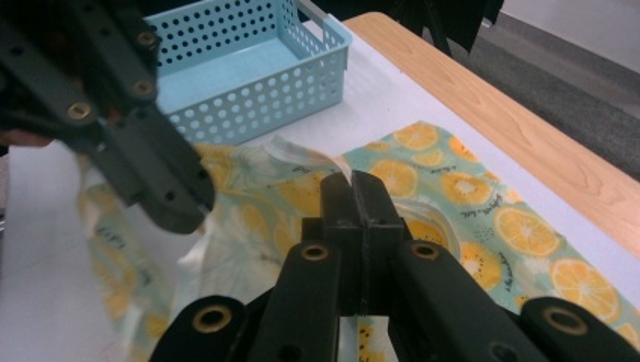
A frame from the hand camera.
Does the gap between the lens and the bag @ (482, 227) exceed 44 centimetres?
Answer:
No
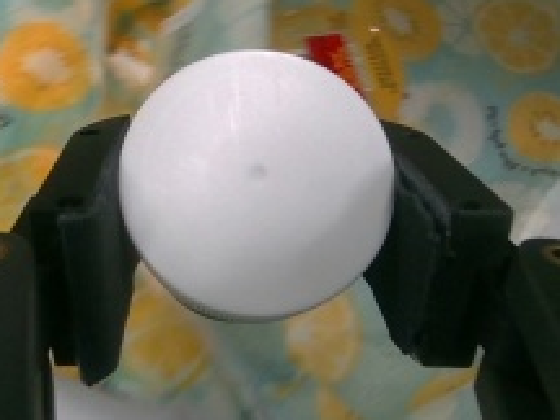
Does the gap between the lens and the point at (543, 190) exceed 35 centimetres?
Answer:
No
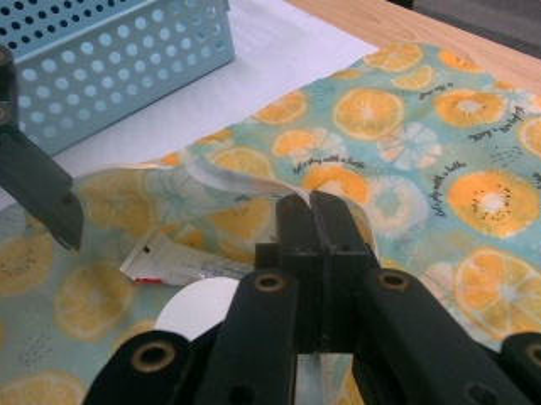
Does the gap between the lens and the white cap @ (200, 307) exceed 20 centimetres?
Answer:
No
